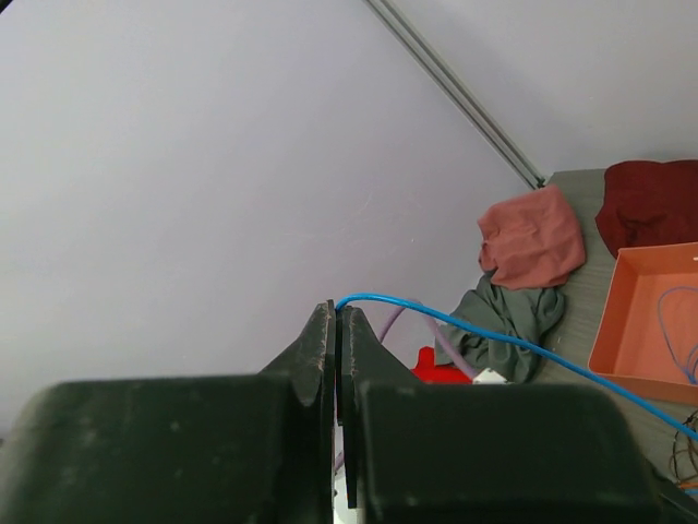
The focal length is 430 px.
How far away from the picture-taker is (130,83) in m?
0.691

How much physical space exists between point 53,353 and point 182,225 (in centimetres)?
29.8

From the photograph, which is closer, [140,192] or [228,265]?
[140,192]

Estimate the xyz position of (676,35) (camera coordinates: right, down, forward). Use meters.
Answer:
(0.418, -0.289, 0.542)

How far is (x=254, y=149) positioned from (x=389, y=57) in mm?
329

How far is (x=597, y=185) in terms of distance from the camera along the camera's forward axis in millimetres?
826

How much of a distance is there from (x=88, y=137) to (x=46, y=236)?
0.569 ft

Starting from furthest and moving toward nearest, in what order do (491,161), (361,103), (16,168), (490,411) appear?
(491,161) → (361,103) → (16,168) → (490,411)

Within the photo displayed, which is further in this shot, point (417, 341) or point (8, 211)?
point (417, 341)

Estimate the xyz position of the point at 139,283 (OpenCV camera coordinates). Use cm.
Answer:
(-36.8, 3.8, 73.8)

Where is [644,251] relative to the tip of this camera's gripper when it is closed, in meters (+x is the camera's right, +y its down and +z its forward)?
(0.416, -0.032, 0.446)

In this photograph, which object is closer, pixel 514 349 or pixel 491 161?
pixel 514 349

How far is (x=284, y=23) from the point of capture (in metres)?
0.761

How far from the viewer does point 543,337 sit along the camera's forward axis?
711 mm

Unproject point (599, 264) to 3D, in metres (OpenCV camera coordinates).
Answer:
(0.418, 0.006, 0.713)

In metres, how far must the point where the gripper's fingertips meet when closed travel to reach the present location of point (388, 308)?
0.778

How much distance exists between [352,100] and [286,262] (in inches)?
13.34

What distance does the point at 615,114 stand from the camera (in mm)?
710

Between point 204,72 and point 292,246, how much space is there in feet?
1.117

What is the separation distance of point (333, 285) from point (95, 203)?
1.461ft

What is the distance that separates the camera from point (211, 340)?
2.613 feet

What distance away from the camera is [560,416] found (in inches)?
1.26

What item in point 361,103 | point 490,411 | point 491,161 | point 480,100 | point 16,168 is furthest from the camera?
point 491,161

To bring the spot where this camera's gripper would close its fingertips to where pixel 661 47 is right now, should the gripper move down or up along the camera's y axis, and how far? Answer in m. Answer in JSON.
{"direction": "up", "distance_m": 0.305}

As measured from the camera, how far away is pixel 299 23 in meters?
0.771

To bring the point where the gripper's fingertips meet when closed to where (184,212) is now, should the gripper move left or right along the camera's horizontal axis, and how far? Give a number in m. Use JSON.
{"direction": "left", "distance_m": 0.289}

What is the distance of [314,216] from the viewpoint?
834 mm
